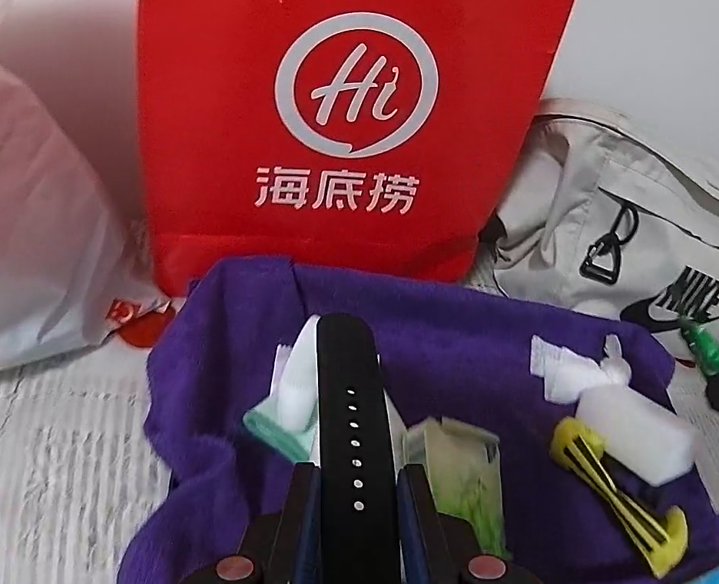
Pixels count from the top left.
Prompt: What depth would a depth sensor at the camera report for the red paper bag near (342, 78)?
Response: roughly 8.9 inches

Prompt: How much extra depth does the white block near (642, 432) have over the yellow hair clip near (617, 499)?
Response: roughly 1.8 inches

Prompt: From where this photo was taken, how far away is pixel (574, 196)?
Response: roughly 12.4 inches

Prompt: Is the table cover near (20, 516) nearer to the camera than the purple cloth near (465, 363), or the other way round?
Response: the table cover

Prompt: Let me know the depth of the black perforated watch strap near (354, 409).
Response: roughly 5.3 inches

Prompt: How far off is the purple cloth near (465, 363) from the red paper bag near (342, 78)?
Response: roughly 7.8 inches

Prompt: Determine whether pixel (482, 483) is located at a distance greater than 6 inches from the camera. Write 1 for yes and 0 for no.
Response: 1

